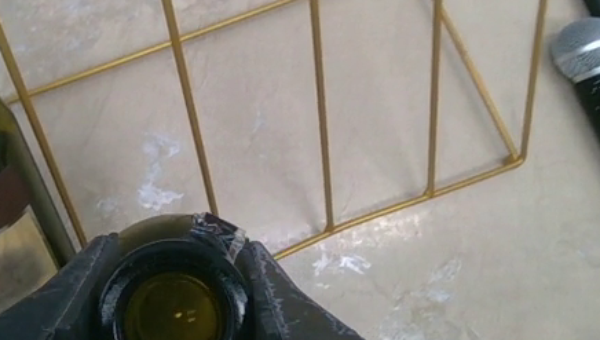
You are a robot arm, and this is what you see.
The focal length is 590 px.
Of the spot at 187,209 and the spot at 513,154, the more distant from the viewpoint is the spot at 513,154.
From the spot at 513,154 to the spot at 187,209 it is 27.0 centimeters.
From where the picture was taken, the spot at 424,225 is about 49.1 centimeters away.
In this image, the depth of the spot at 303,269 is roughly 45.7 centimeters.
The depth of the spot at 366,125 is 49.5 centimeters.
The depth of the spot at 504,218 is 51.0 centimeters.
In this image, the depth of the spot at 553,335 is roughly 50.1 centimeters.
